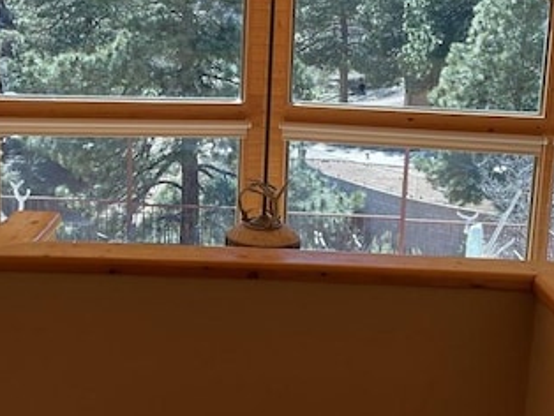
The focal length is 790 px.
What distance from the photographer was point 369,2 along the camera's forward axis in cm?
658

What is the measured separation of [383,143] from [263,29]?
1.39 m

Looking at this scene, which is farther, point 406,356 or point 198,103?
point 198,103

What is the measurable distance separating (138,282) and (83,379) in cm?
26

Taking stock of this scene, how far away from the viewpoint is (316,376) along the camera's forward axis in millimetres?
1750

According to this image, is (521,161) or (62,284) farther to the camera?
(521,161)

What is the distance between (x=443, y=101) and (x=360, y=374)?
5209mm

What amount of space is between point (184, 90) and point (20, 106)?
1358 millimetres

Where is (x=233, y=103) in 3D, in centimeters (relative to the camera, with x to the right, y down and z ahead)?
(-37, -89, 666)

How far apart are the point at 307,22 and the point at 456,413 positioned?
17.2ft

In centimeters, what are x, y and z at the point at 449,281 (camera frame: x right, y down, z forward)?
(36, 15, 169)

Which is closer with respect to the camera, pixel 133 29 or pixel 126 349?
pixel 126 349

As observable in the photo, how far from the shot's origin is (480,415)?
176cm

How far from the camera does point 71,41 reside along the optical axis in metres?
6.46

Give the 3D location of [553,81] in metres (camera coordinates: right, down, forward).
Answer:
(2.25, -1.04, 6.58)

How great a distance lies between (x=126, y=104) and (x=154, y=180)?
2.24 feet

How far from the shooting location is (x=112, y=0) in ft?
21.1

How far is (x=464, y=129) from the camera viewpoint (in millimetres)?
6624

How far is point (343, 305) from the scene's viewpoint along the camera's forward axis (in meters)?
1.71

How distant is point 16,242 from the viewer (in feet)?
6.09

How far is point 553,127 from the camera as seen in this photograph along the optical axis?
6.60 metres
